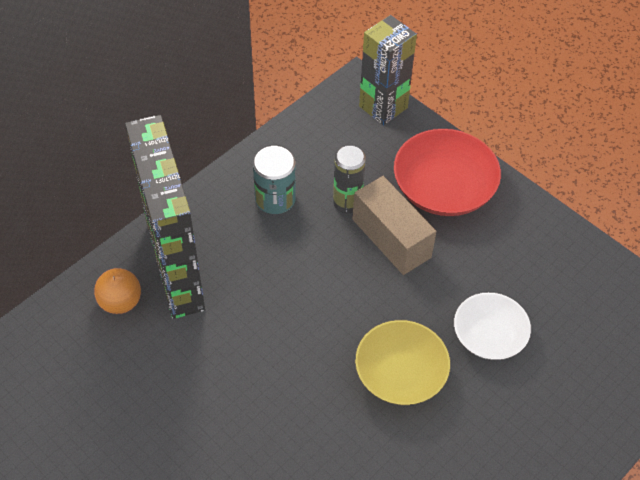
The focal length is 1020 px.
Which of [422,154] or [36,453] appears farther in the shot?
[422,154]

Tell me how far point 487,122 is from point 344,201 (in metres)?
1.25

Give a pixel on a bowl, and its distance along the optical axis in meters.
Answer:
[447,172], 1.897 meters

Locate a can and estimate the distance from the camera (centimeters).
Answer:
(348, 177), 175.5 centimeters

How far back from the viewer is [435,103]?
2986 millimetres

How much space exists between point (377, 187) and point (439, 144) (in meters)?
0.20

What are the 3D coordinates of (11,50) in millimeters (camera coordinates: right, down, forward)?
(-554, -340, 1833)

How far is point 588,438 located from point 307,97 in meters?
0.84

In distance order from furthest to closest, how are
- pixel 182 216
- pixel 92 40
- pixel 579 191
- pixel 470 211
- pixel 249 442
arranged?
pixel 579 191, pixel 92 40, pixel 470 211, pixel 249 442, pixel 182 216

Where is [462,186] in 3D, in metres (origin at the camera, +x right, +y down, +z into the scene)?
(0.262, -0.098, 1.879)

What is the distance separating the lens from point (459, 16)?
10.479 feet

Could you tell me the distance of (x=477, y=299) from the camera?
1.72m

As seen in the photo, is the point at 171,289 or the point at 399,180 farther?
the point at 399,180

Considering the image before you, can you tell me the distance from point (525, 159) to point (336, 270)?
1.26 metres

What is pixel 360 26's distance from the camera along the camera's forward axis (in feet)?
10.38

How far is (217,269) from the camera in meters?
1.77

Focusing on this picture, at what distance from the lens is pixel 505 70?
3065 millimetres

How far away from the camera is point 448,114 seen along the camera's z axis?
2.96 meters

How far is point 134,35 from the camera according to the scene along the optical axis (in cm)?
205.5
